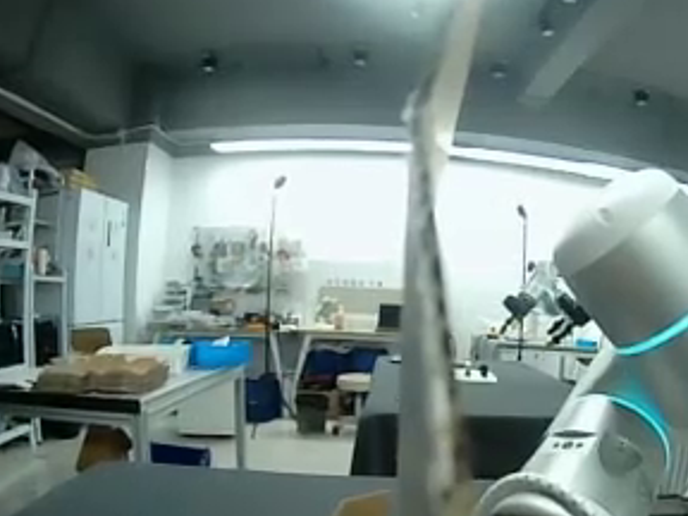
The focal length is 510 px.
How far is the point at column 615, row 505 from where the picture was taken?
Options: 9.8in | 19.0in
9.8in
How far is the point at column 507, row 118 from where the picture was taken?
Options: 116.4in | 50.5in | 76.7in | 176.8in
176.8in
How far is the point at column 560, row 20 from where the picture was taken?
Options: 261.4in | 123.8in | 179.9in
123.8in
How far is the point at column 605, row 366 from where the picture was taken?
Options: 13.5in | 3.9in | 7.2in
13.5in
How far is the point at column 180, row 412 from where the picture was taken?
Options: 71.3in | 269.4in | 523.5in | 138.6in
138.6in
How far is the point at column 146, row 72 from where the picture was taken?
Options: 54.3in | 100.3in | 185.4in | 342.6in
185.4in
